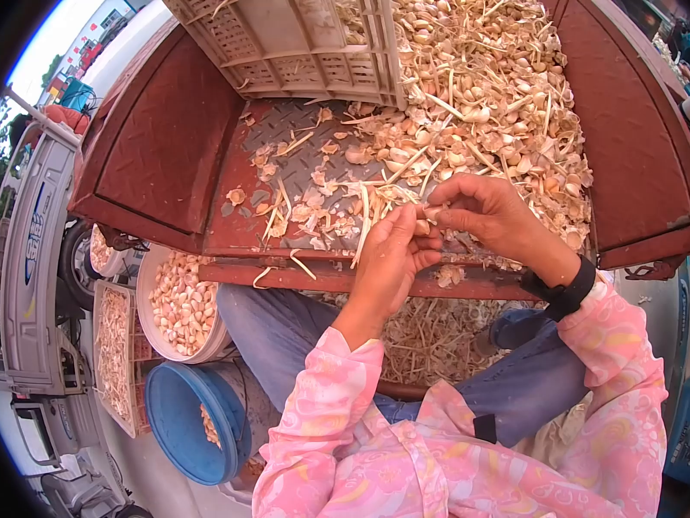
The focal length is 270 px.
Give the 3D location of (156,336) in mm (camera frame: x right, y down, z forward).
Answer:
(-474, 184, 513)

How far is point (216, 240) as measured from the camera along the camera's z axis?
15.05 inches

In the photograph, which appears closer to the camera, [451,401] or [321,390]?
[321,390]

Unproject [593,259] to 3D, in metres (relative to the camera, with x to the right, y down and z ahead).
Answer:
(0.364, -0.002, 0.262)

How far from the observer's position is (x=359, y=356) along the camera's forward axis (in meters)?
0.245

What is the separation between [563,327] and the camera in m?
0.201

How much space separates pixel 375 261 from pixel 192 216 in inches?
11.26

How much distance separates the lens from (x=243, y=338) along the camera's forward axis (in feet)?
1.264

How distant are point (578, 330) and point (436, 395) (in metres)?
0.252

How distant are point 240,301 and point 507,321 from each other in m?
0.529

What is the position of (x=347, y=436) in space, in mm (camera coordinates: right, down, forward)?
(-2, 235, 294)

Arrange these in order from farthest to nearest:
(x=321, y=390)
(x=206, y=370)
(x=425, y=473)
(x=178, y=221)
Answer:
(x=206, y=370) > (x=178, y=221) > (x=321, y=390) > (x=425, y=473)

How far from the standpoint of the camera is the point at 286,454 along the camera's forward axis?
0.211 meters

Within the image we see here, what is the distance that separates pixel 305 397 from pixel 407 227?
0.665 ft

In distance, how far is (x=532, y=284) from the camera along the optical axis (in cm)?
23.5

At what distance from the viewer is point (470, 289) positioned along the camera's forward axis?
0.316m

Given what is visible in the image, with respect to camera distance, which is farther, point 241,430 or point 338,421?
point 241,430

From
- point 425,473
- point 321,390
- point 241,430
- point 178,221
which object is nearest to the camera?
point 425,473

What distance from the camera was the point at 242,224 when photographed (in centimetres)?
37.6

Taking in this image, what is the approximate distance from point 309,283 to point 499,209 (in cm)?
24.4

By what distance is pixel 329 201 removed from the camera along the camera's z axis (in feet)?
1.177

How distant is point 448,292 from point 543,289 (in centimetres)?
12.6

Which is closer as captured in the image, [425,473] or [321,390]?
[425,473]
